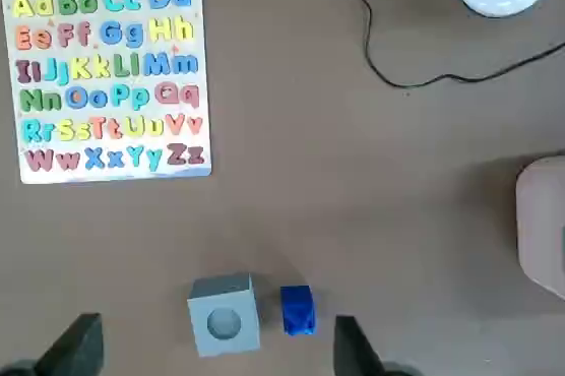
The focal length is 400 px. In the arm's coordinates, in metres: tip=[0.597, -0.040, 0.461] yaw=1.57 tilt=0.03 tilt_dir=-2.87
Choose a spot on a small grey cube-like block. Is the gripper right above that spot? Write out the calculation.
Small grey cube-like block: at (223, 309)
Spot straight below the gripper: (243, 195)
Offset right in the picture ≈ -0.029 m
Offset up in the picture ≈ -0.159 m
Picture right, in the arm's axes = (cos(yaw), sin(yaw)) = (cos(1.57), sin(1.57)) = (0.001, 1.000)
Picture up, in the arm's axes = (-sin(yaw), cos(yaw)) = (-1.000, 0.001)
Move = offset right × picture right + offset up × picture up = -0.029 × (0.001, 1.000) + (-0.159) × (-1.000, 0.001) = (0.159, -0.029) m
Goal = tip + move = (0.597, -0.040) + (0.159, -0.029) = (0.756, -0.069) m
Distance to move = √(0.159² + (-0.029)²) = 0.162 m
Lined up (within 0.02 m)? 0.162 ≥ 0.02, so no
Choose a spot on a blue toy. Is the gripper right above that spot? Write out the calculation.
Blue toy: at (297, 302)
Spot straight below the gripper: (243, 195)
Offset right in the picture ≈ 0.079 m
Offset up in the picture ≈ -0.149 m
Picture right, in the arm's axes = (cos(yaw), sin(yaw)) = (cos(1.57), sin(1.57)) = (0.001, 1.000)
Picture up, in the arm's axes = (-sin(yaw), cos(yaw)) = (-1.000, 0.001)
Move = offset right × picture right + offset up × picture up = 0.079 × (0.001, 1.000) + (-0.149) × (-1.000, 0.001) = (0.149, 0.079) m
Goal = tip + move = (0.597, -0.040) + (0.149, 0.079) = (0.746, 0.039) m
Distance to move = √(0.149² + 0.079²) = 0.169 m
Lined up (within 0.02 m)? 0.169 ≥ 0.02, so no
